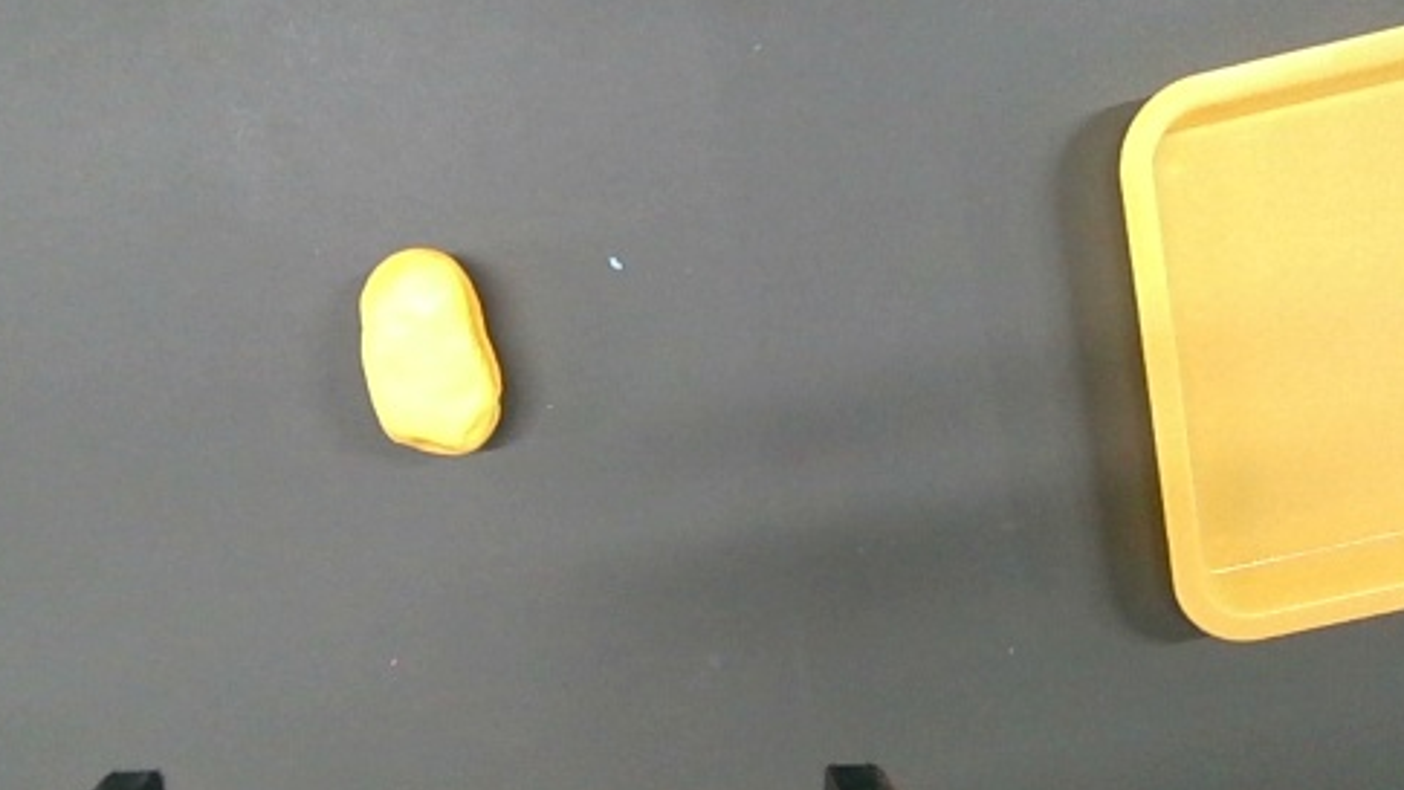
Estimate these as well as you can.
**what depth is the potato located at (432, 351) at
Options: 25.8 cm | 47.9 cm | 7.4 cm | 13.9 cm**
47.9 cm

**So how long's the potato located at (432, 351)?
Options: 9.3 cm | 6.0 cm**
9.3 cm

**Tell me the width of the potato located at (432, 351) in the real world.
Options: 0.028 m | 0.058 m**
0.058 m

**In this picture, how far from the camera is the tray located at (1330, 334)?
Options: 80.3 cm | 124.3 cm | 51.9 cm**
51.9 cm

